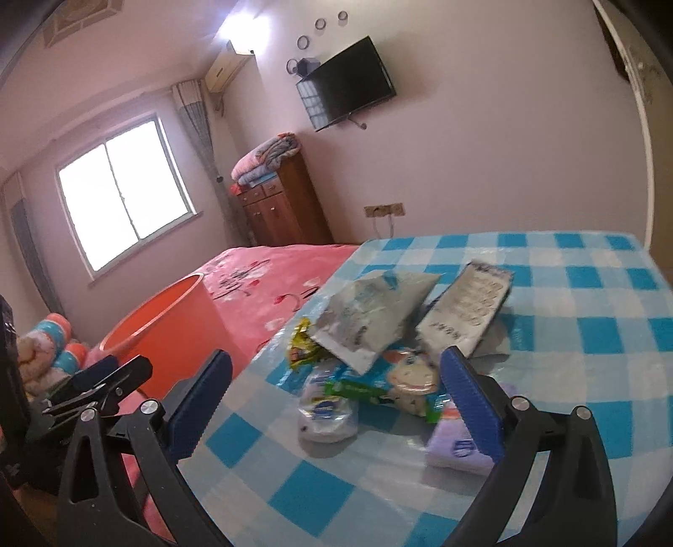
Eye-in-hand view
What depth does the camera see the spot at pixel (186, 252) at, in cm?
244.3
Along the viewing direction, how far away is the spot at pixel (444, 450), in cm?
13.8
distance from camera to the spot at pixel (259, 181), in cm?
210.1
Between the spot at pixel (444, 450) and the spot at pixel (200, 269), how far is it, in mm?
1859
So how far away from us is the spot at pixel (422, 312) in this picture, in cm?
24.5
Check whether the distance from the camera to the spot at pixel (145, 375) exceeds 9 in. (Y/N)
N
